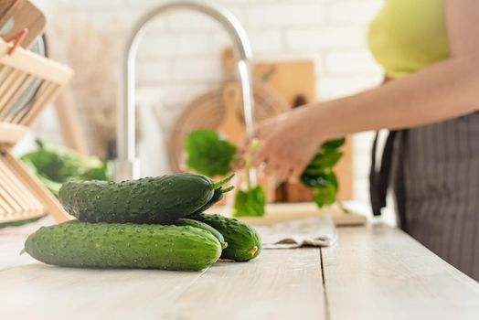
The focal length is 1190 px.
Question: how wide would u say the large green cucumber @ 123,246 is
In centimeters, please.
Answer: It measures about 3.2 centimetres.

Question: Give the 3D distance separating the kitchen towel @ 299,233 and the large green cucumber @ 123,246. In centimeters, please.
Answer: Roughly 29.5 centimetres.

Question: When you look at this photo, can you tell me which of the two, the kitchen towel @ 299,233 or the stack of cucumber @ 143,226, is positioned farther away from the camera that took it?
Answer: The kitchen towel is the farther one.

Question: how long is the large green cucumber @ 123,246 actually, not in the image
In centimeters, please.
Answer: About 14.7 centimetres, I think.

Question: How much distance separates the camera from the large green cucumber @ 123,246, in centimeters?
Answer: Depth: 88.8 centimetres.

